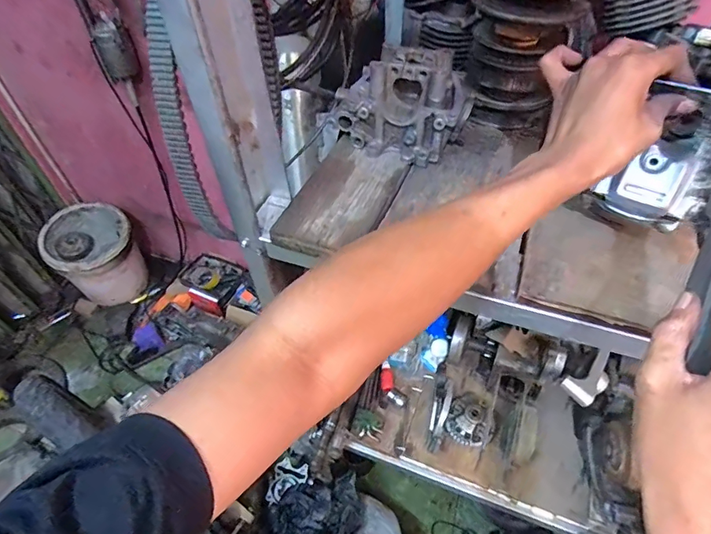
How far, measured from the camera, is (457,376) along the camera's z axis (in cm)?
96.3

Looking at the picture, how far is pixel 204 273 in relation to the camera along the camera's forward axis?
66.21 inches

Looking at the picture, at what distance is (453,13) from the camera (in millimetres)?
669

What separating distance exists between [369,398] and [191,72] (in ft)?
2.451

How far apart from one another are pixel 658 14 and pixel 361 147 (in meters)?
0.442

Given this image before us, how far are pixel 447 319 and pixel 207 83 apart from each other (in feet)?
2.429

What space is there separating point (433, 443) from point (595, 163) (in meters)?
0.697

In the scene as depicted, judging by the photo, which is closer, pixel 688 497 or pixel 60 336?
pixel 688 497

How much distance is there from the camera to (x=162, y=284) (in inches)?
70.68

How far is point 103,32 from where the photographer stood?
0.997 metres

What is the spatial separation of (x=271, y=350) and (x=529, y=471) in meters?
0.779

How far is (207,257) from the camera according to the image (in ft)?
5.563

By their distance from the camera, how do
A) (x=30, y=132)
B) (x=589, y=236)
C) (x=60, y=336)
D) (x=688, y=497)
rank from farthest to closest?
(x=60, y=336) > (x=30, y=132) > (x=589, y=236) > (x=688, y=497)

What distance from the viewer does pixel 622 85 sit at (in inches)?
12.80

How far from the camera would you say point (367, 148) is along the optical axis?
554mm

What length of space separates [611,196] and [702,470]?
241mm

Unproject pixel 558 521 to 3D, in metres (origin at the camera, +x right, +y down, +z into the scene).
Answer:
(0.376, 0.471, 0.806)

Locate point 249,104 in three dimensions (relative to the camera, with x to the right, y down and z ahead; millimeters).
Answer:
(-107, -164, 438)

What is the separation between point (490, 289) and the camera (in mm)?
424

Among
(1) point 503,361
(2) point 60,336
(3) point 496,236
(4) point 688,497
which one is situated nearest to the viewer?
(4) point 688,497

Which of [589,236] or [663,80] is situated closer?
[663,80]

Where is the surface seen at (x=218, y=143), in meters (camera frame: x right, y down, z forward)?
(-0.125, -0.113, 0.398)
